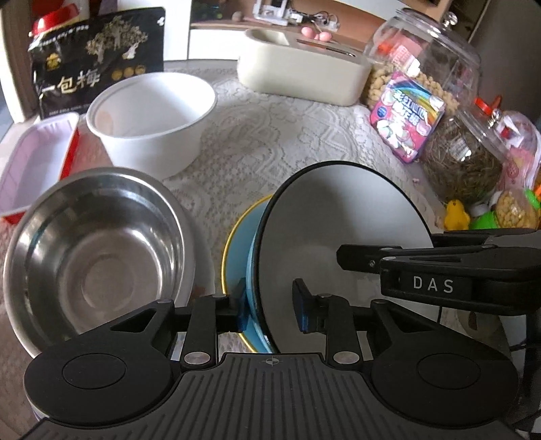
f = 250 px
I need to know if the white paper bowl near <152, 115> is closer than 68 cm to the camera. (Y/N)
Y

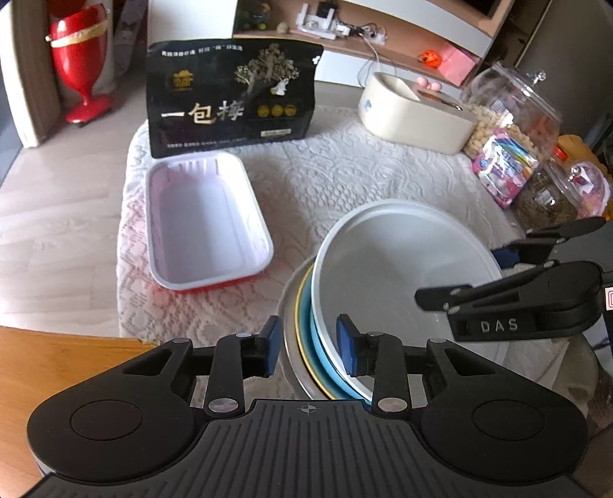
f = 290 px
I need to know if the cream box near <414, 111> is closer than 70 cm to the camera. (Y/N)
Y

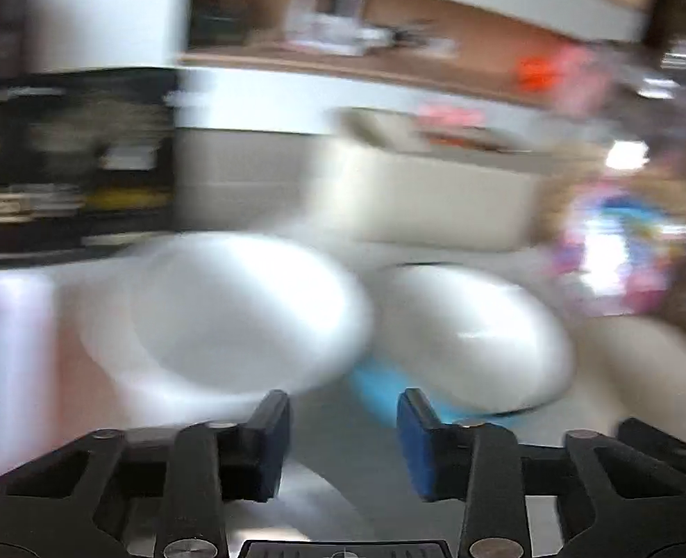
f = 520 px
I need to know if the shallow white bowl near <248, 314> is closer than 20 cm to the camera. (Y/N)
N

